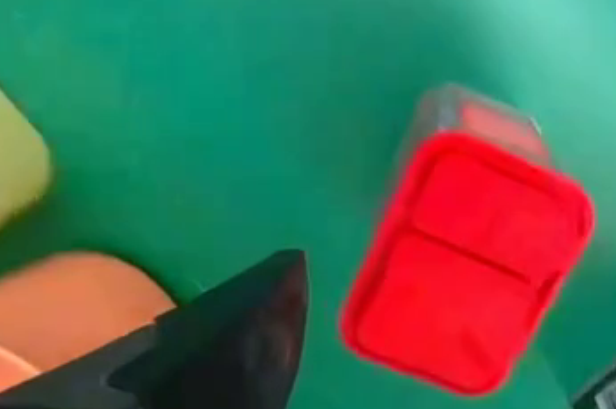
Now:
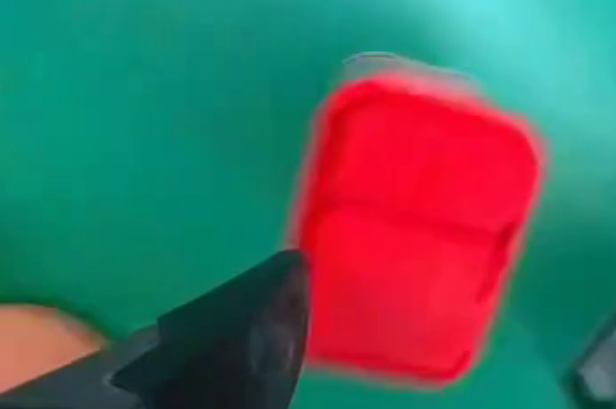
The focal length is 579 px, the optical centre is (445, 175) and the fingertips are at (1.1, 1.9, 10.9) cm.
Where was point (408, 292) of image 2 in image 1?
[459, 317]
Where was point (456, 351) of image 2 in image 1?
[491, 376]
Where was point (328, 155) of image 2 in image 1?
[414, 191]
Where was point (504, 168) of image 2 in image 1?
[558, 224]
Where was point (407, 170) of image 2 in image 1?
[476, 215]
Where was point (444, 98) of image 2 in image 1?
[518, 164]
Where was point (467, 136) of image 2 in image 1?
[531, 193]
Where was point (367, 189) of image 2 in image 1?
[439, 225]
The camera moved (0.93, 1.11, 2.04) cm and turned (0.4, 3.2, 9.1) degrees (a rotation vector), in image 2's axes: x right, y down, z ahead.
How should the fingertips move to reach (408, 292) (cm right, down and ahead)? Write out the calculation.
Same point in image 1: (459, 317)
Lens distortion: small
Without the rotation = (459, 317) rotated by (-0.4, -3.2, -9.1) degrees = (449, 320)
Shift in x = 449 − 408 = 41 px
Pixels from centre = 449 − 445 = 4 px
Depth = (focal length × move right − pixels from centre × move ahead) / shift = (579 × 0.93 − 4 × 2.04) / 41 = (538.47 − 8.16) / 41 = 530.31 / 41 = 12.9 cm
Right of the camera = (x − centre x) × depth / focal length = (408 − 445) × 12.9 / 579 = -0.8 cm
Down from the camera = (y − centre y) × depth / focal length = (292 − 175) × 12.9 / 579 = 2.6 cm
From the fingertips = (right, down, depth) − fingertips = (-0.8, 2.6, 12.9) − (1.1, 1.9, 10.9) = (-1.9, 0.7, 2.0) cm
Would closing now pinch that exact spot? no
